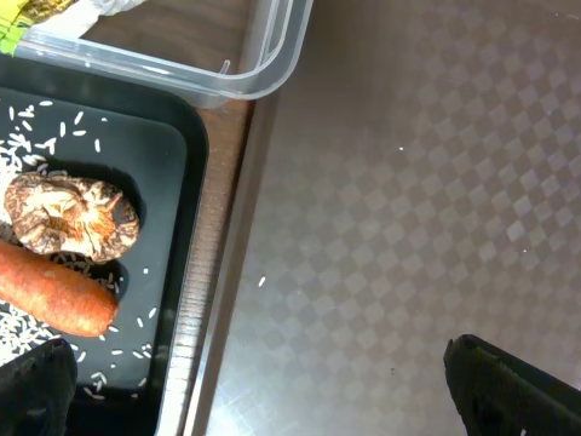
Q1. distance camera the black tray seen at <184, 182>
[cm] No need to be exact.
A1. 22 cm

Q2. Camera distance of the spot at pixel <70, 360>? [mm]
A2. 91 mm

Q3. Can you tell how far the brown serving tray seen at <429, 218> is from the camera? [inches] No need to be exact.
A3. 10 in

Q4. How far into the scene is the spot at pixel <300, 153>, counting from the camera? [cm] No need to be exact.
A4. 23 cm

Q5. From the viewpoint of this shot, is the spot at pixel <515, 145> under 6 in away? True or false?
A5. False

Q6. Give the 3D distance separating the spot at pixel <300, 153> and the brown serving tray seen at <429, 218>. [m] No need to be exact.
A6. 0.09 m

